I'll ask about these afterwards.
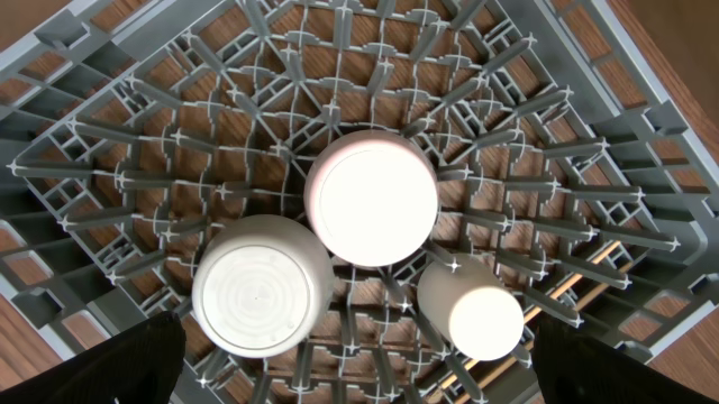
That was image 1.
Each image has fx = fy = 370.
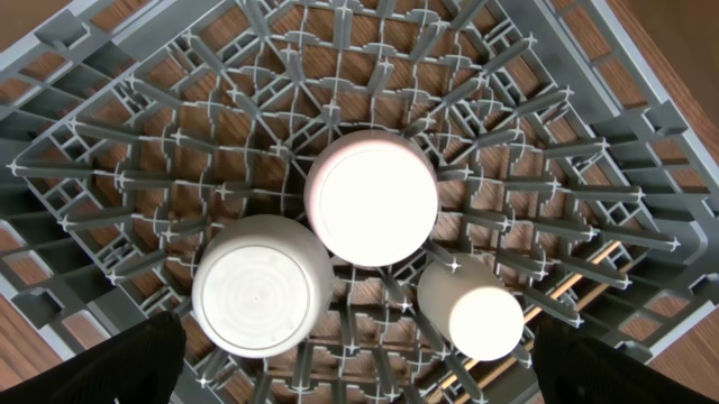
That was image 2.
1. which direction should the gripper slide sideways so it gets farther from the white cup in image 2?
left
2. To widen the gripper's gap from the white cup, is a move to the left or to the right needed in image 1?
left
